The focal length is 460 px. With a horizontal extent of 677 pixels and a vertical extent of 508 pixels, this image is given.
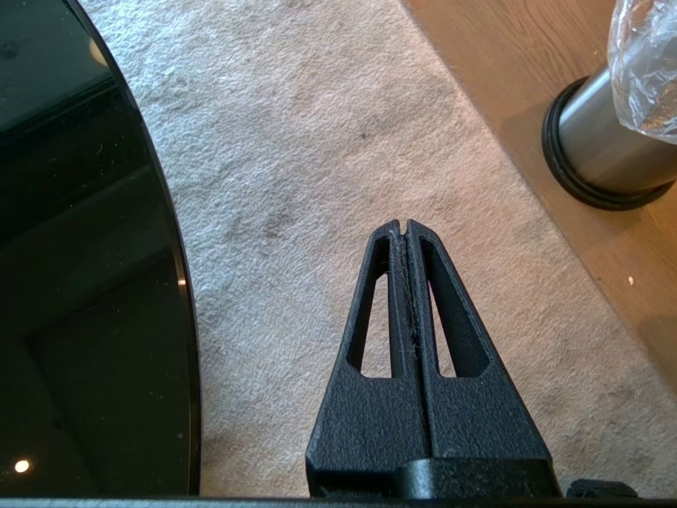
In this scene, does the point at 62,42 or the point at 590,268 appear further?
the point at 590,268

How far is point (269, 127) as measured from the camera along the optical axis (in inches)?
29.94

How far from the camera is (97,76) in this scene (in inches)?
10.67

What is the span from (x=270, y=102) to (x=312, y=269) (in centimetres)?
28.6

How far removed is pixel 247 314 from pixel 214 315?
4.9cm

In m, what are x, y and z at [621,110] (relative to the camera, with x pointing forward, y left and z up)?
(0.493, -0.314, 0.159)

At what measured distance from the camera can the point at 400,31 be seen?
0.793 m

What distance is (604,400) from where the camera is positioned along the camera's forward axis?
0.664 metres

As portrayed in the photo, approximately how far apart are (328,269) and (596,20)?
65.6cm

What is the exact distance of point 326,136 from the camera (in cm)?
75.6

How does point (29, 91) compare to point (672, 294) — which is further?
point (672, 294)

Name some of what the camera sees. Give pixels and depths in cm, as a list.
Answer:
- glossy tabletop [38, 247]: 24.9 cm

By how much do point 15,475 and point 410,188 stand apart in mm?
615

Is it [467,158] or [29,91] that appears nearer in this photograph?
[29,91]

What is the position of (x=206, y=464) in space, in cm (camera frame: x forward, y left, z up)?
(65.5, 18.6, -29.8)

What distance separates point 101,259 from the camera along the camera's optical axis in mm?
248

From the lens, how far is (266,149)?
29.67 inches

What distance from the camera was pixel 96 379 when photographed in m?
0.235
